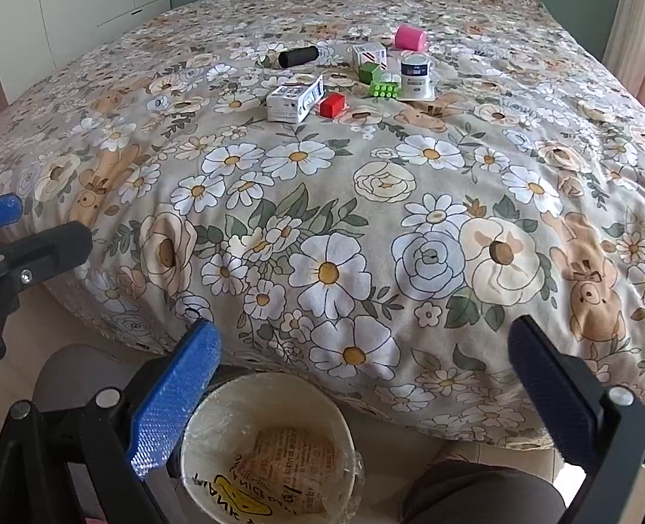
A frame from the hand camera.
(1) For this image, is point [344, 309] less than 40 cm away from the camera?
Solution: Yes.
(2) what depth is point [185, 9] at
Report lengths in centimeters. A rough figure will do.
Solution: 127 cm.
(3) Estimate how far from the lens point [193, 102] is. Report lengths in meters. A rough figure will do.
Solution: It's 0.55 m away.
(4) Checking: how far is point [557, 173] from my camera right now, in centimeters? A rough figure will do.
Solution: Maybe 38 cm.
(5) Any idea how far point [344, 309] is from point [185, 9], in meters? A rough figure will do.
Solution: roughly 1.66 m
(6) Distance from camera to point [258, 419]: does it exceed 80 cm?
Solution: No.
